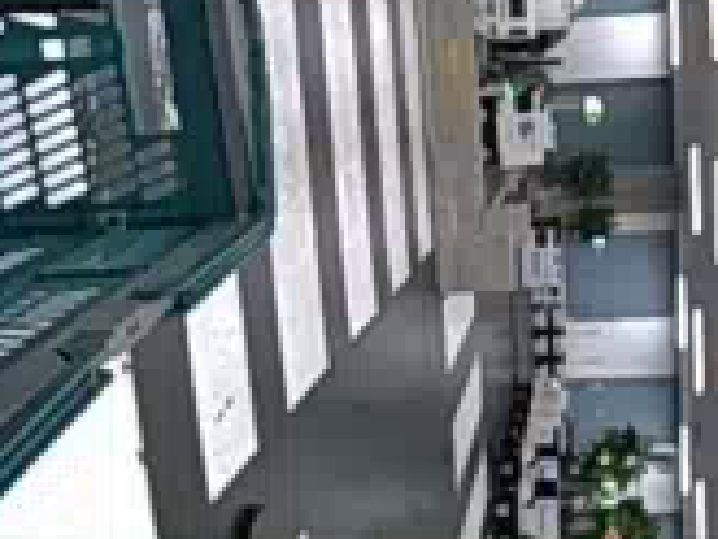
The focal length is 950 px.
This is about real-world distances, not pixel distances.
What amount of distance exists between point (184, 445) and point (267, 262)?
855mm

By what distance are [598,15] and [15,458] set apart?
1254.6cm

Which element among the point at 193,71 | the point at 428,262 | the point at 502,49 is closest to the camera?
the point at 193,71

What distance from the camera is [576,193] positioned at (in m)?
12.273

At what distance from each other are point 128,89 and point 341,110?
386.7 cm

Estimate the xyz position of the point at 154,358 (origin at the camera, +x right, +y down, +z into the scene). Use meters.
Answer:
(-0.497, 0.220, 2.391)

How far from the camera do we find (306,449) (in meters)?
3.570

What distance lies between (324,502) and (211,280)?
3473 millimetres

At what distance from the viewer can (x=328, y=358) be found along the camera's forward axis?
12.873 feet

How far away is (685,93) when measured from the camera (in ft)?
37.175

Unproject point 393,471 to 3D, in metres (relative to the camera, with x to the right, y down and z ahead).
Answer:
(0.195, 1.078, 5.028)

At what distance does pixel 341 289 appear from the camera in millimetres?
4171

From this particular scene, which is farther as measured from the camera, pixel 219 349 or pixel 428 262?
pixel 428 262

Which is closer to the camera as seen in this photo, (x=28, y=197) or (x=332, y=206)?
(x=28, y=197)

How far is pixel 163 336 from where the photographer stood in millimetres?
2451

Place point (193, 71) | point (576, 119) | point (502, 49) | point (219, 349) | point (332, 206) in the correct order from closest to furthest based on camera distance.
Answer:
point (193, 71) < point (219, 349) < point (332, 206) < point (502, 49) < point (576, 119)

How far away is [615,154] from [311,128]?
911.1 cm

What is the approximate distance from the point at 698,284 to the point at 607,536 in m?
3.358

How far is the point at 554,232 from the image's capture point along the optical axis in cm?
1216.4

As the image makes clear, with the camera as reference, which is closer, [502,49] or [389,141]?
[389,141]

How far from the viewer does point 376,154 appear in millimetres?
4927

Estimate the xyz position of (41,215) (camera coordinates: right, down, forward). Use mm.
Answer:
(-160, -28, 499)

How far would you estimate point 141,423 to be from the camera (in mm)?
2308
